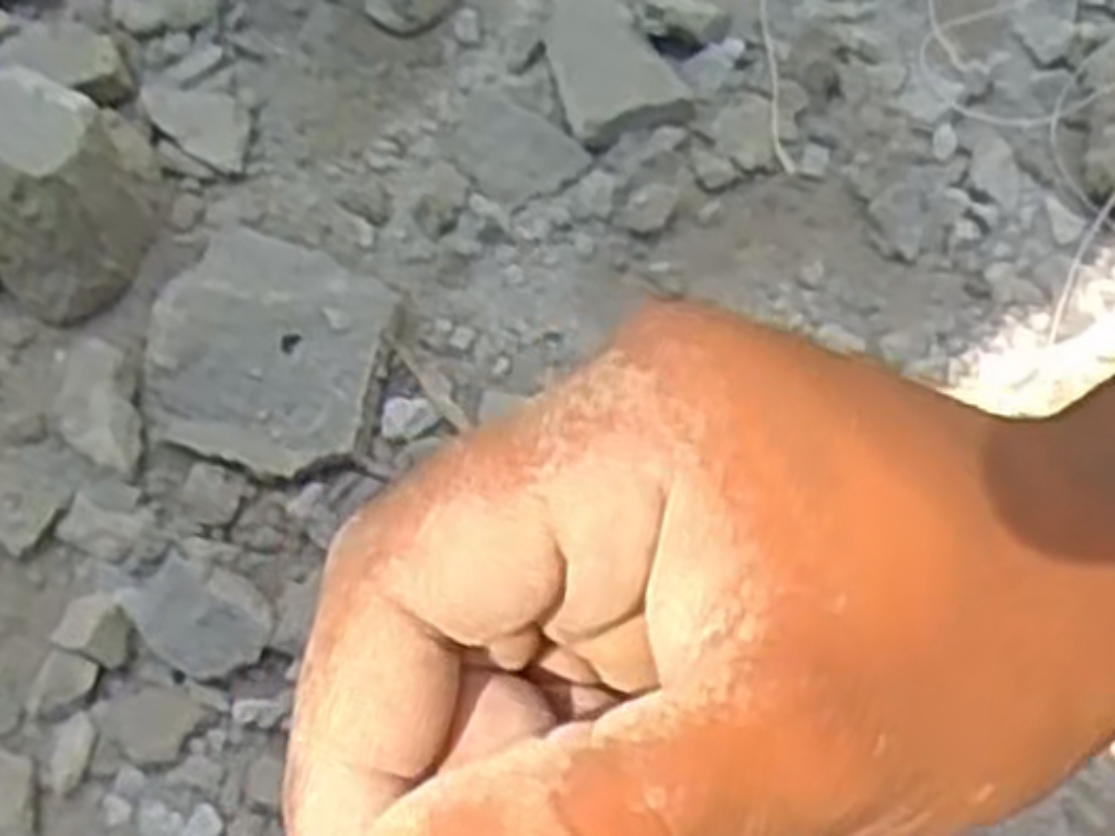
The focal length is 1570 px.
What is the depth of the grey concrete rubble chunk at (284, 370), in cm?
56.2
